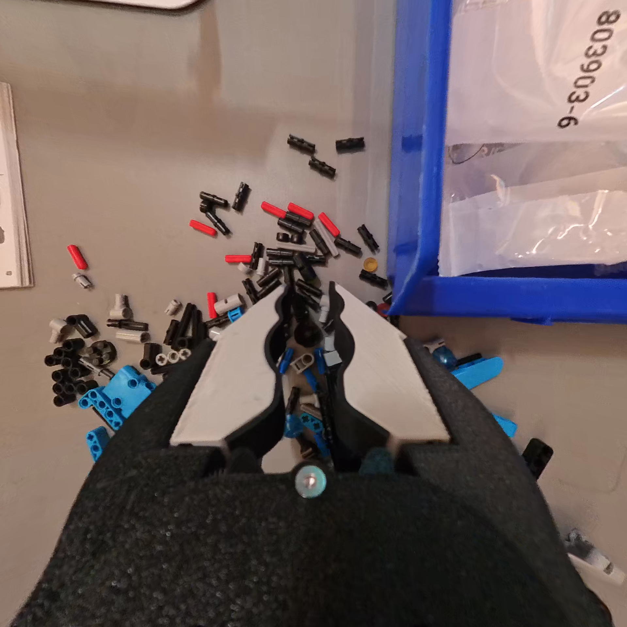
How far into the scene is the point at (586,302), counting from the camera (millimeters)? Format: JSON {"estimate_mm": 101}
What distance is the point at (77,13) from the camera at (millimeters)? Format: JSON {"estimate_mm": 159}
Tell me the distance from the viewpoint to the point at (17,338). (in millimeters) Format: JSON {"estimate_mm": 174}
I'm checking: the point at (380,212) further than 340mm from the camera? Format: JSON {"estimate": false}
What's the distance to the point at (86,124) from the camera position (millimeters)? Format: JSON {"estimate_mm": 163}
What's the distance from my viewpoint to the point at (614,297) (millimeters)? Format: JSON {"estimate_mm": 101}
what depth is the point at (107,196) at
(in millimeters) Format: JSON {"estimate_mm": 164}
